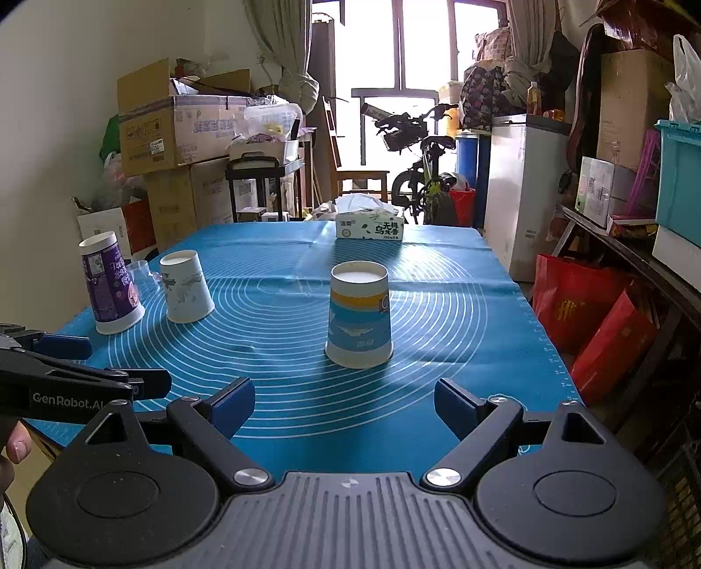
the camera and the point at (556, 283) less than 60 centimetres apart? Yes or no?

No

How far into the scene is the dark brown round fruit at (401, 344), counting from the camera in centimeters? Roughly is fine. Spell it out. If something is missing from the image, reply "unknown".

unknown

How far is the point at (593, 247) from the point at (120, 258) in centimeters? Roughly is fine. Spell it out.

One hundred forty-four centimetres

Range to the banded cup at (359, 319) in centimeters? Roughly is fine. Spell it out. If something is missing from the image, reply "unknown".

Twenty-nine centimetres

